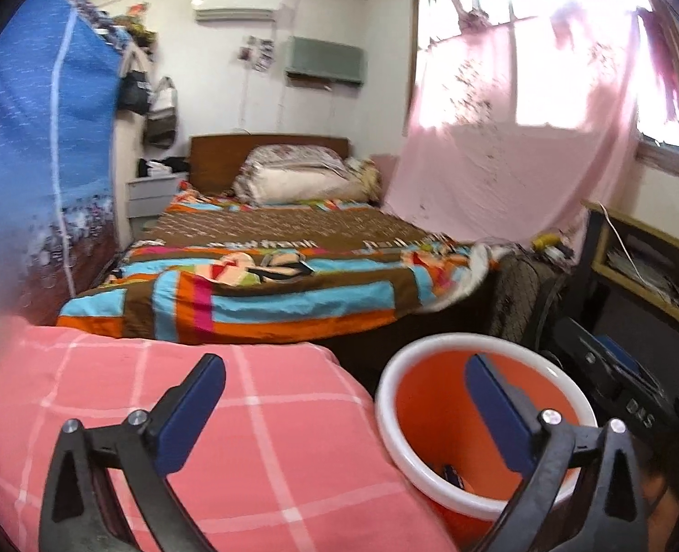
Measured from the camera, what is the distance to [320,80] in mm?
2142

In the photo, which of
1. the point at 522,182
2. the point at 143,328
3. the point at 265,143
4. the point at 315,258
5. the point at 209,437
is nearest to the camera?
the point at 209,437

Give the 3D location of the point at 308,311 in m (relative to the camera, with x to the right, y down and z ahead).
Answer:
(-0.064, 0.072, 0.574)

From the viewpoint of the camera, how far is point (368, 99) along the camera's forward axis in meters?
2.136

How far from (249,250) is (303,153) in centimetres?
134.0

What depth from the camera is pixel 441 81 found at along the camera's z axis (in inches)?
50.67

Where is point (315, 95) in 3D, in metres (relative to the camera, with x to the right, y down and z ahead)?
(-0.219, -1.659, 2.196)

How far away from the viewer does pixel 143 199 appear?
5.309 ft

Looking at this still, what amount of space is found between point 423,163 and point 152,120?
2.157m

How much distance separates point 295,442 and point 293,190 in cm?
181.6

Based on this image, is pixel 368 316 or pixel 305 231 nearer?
pixel 368 316

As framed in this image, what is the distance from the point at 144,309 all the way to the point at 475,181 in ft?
4.513

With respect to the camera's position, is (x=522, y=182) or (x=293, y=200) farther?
(x=293, y=200)

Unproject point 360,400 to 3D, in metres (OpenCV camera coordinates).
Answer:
(0.020, 0.123, 0.259)

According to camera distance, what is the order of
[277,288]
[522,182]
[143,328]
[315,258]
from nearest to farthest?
[143,328]
[277,288]
[315,258]
[522,182]

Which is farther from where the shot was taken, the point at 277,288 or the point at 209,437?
the point at 277,288

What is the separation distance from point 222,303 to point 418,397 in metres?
0.398

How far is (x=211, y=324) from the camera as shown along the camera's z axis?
49.5cm

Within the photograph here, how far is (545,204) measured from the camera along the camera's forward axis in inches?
33.27

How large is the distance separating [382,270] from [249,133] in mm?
2123

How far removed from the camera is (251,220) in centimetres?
135.1

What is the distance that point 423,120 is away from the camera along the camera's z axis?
1.468 m

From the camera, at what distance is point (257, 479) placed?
0.140 meters
